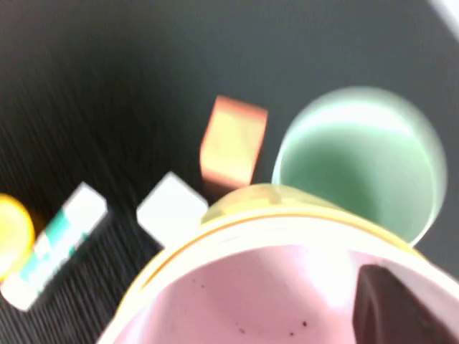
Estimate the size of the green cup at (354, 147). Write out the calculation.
True size ≈ 12.0 cm
Edge pixels: (294, 121), (445, 188)
Size in the image = sqrt((445 - 294)^2 + (188 - 121)^2) = 165 px
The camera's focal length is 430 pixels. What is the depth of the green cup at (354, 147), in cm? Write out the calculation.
Distance = focal length * true size / size in the image = 430 * 12.0 / 165 = 31.3 cm
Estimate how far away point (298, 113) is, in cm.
33.5
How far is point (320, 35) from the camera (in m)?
0.353
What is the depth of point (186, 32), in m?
0.354
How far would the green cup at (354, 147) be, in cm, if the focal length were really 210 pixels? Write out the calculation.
Distance = focal length * true size / size in the image = 210 * 12.0 / 165 = 15.3 cm
